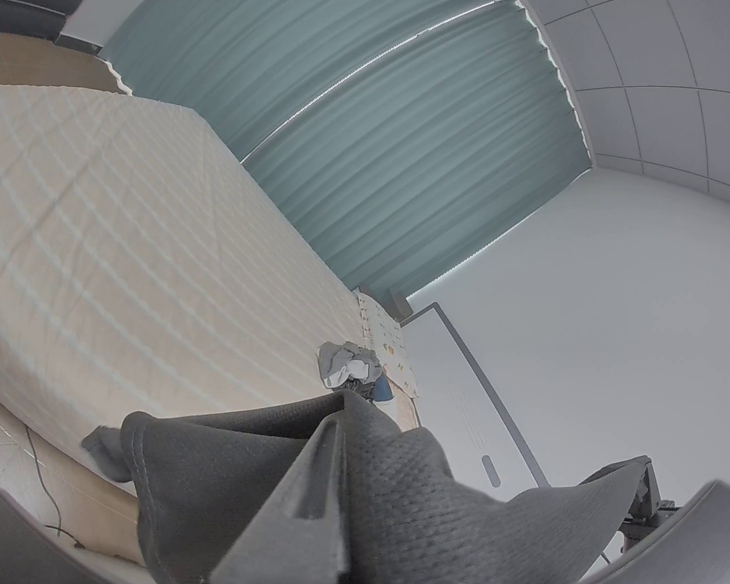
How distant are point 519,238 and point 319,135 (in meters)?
1.732

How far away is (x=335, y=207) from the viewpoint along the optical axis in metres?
1.862

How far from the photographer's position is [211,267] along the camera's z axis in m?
0.640

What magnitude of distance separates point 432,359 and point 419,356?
0.349 ft

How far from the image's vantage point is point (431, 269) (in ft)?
7.315

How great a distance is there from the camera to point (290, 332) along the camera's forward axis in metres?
0.823

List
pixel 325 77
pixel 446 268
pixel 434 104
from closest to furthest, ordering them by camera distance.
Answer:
pixel 325 77 → pixel 434 104 → pixel 446 268

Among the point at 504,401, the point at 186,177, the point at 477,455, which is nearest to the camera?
the point at 186,177

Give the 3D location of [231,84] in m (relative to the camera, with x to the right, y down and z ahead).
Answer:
(-0.897, -1.412, 1.330)

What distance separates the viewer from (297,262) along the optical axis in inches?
49.86

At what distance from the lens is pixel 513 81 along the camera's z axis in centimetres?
149.8

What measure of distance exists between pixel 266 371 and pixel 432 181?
1.772 meters

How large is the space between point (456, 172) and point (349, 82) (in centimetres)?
101.5

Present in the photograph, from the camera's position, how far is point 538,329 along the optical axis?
4.257 feet

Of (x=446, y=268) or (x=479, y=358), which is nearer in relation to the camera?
(x=479, y=358)

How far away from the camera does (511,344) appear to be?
1353 millimetres

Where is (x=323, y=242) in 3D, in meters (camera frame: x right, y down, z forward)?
(-0.325, -0.385, 1.984)

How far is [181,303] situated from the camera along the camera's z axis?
19.16 inches

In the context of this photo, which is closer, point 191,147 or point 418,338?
point 191,147

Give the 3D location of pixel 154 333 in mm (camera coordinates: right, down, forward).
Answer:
(-383, 78, 391)

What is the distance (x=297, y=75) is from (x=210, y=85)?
2.037 ft

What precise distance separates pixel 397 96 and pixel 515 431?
2085mm
